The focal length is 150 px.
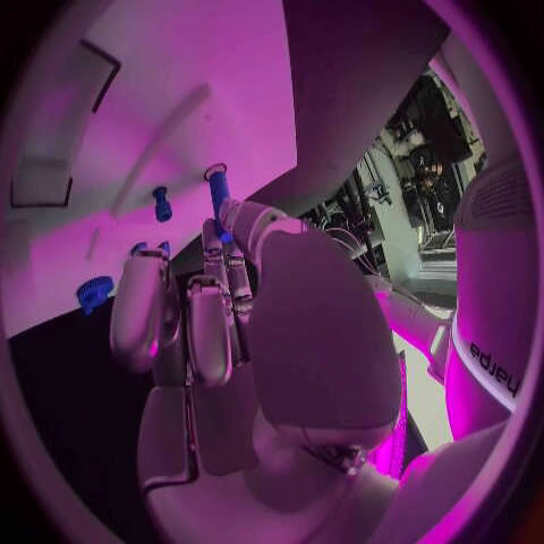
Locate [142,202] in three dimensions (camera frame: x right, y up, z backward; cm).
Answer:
(-10.6, 4.6, -9.6)

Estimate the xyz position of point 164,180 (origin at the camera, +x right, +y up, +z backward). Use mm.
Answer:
(-82, 57, -95)

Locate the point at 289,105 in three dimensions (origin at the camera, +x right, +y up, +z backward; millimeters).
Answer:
(17, 113, -101)

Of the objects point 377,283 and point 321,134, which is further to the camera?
point 377,283

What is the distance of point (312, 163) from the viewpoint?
232mm

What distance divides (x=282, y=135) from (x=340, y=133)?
0.106 meters

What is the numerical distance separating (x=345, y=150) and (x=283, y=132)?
6.82 inches

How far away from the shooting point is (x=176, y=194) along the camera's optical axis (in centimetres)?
11.8

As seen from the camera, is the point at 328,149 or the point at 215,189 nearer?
the point at 215,189

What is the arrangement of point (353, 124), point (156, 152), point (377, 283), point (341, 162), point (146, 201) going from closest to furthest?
point (156, 152) < point (146, 201) < point (353, 124) < point (341, 162) < point (377, 283)

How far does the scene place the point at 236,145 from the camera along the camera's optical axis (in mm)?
115

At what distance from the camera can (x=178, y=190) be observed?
11.6cm

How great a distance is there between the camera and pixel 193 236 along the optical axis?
234 mm

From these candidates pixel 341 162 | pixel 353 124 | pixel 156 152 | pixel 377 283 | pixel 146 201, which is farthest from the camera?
pixel 377 283

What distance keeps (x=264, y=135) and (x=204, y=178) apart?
65 millimetres

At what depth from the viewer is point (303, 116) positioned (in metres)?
0.119

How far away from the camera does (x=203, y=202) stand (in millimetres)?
163

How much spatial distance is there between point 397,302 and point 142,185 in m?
0.577

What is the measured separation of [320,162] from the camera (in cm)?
24.0

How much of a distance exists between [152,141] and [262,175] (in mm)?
144

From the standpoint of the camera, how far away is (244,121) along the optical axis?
96mm

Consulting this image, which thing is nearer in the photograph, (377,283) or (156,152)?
(156,152)

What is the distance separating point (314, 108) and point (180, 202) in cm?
15.3
